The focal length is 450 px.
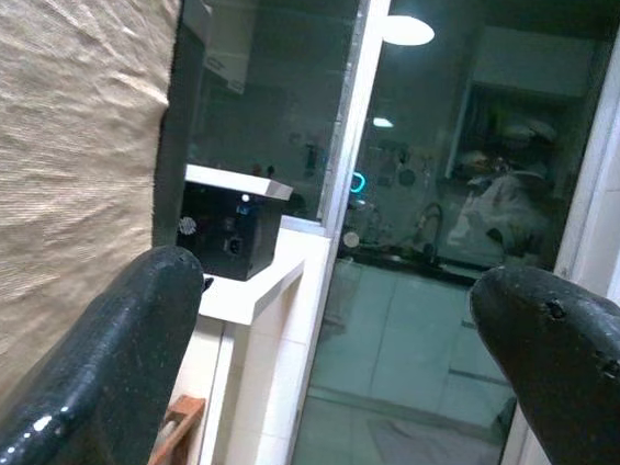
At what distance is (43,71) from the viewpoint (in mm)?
249

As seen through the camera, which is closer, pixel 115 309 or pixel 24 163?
pixel 115 309

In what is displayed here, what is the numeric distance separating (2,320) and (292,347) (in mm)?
880

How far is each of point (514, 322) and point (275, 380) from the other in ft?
3.522

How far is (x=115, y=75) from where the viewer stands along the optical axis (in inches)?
12.48

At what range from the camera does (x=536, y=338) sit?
0.081 meters

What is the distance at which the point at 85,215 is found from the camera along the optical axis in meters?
0.307

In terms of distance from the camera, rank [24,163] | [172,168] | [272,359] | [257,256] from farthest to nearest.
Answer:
[272,359] → [257,256] → [172,168] → [24,163]

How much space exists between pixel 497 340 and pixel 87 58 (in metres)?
0.294

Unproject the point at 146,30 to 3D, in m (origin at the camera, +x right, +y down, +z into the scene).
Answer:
(-0.126, -0.156, 0.343)

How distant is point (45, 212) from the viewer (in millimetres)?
267

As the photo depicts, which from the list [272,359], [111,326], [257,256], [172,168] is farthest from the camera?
[272,359]

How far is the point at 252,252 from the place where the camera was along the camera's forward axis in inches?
29.22

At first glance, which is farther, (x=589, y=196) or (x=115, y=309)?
(x=589, y=196)

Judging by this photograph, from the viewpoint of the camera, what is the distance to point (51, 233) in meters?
0.275

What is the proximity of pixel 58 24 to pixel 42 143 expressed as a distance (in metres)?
0.068

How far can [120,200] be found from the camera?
35.0 cm

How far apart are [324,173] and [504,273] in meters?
0.983

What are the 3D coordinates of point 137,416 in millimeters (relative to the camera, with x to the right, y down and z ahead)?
(-27, 28, 68)

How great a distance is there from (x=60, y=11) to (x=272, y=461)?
110.4 cm

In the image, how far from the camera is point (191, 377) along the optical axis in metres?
0.648

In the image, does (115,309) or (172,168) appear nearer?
(115,309)

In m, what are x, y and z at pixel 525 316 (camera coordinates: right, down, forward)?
(0.040, 0.016, 0.084)
